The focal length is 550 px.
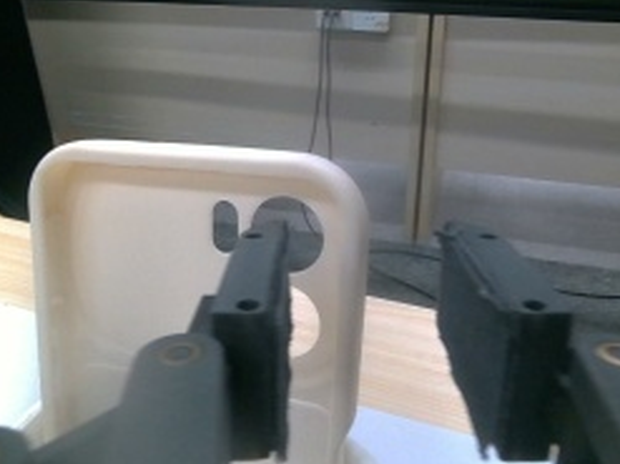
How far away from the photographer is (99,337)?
0.419 ft

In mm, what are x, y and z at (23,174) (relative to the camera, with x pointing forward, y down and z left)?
(1390, -146, 725)

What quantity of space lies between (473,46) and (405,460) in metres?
1.145

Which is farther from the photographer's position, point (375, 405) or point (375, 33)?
point (375, 33)

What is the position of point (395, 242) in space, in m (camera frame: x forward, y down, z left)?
(1.553, 0.029, -0.244)

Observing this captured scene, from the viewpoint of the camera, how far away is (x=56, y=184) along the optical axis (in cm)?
11.0

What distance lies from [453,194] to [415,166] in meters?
0.239

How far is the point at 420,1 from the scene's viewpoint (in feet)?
2.759

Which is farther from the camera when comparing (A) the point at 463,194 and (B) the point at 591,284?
(A) the point at 463,194

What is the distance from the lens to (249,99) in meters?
1.453

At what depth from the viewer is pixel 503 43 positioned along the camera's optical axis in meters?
1.177

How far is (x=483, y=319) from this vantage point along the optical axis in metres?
0.082

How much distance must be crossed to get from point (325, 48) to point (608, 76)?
628 millimetres

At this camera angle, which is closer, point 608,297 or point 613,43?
point 613,43

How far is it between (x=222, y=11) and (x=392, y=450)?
130.9 cm

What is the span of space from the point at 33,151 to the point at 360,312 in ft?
4.662

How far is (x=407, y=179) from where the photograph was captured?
4.731 feet

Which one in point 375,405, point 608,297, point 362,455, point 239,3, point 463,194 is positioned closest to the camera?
point 362,455

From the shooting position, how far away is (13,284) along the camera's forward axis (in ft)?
1.246

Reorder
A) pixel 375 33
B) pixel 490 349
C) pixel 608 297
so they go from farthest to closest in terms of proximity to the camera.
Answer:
pixel 608 297 → pixel 375 33 → pixel 490 349

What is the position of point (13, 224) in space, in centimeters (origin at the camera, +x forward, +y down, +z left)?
(44.9, -0.6, 24.3)

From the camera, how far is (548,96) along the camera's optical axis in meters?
1.201

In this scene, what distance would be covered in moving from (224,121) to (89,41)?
44.8 cm
